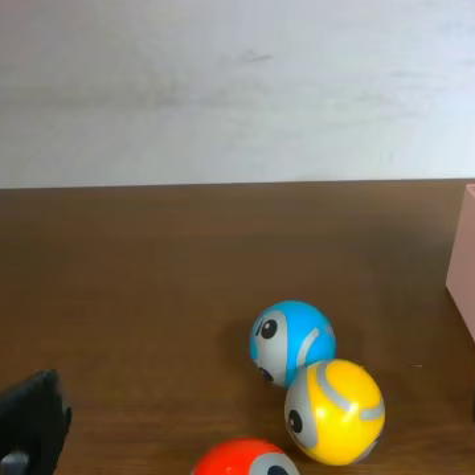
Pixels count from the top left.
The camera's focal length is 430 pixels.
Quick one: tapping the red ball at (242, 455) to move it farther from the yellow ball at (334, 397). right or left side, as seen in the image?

right

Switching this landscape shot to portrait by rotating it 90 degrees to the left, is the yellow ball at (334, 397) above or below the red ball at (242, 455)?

above

